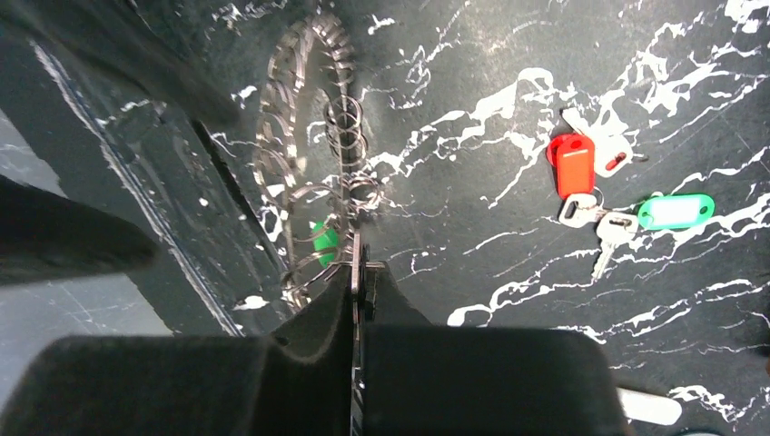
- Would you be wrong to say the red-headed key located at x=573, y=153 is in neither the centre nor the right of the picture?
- yes
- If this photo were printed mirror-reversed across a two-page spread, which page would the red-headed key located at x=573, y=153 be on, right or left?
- left
